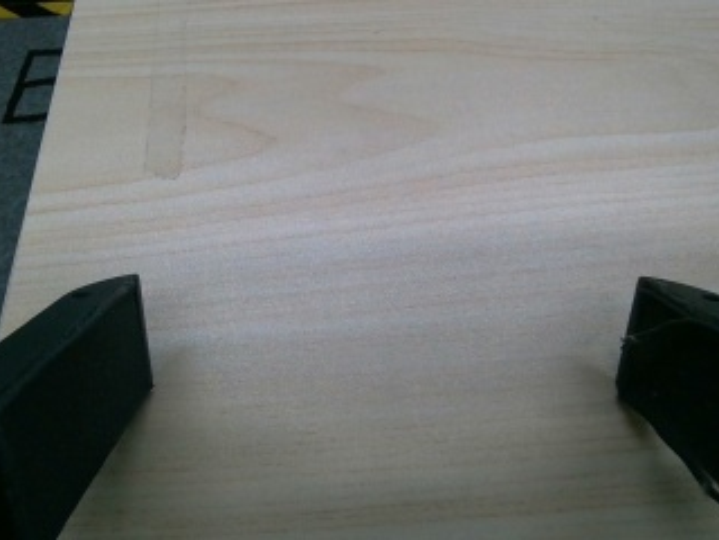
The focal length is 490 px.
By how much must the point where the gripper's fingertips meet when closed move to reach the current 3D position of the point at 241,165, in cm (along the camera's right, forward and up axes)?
(-3.4, 0.7, 3.4)

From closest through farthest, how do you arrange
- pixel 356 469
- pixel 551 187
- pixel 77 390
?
pixel 77 390 → pixel 356 469 → pixel 551 187

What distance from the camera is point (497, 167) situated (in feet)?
0.400

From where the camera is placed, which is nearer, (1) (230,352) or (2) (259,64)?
(1) (230,352)

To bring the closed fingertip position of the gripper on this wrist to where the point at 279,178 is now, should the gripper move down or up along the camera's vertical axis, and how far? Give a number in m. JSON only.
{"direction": "up", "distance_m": 0.030}

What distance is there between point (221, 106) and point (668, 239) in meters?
0.115

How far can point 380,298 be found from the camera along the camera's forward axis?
4.19 inches

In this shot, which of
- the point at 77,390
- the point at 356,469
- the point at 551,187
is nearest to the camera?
the point at 77,390

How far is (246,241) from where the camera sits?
4.38 inches

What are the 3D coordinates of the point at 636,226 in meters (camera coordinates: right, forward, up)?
(0.064, 0.115, 0.010)

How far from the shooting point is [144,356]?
0.082 metres

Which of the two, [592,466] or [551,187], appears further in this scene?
[551,187]

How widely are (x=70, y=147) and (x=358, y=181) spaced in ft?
0.246

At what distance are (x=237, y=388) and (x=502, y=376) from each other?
5.4 cm

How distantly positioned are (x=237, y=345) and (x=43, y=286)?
4.7 centimetres

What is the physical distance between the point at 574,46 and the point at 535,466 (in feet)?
0.381

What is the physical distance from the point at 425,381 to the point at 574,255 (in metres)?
0.045

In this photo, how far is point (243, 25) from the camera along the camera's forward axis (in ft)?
0.470

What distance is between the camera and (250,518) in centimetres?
8.8

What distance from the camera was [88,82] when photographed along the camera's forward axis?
5.21 inches

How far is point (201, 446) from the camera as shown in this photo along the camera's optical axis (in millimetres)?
93

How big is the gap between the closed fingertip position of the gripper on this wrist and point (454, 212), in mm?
27

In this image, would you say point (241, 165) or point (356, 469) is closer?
point (356, 469)

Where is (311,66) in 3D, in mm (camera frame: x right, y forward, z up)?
(-14, 136, 57)

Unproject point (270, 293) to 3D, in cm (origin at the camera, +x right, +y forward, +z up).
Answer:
(-2.0, 10.6, -0.5)

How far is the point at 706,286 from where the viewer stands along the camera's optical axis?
10.9 cm

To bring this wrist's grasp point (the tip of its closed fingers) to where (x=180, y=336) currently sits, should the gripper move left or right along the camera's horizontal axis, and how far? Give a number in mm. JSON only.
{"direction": "left", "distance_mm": 43}
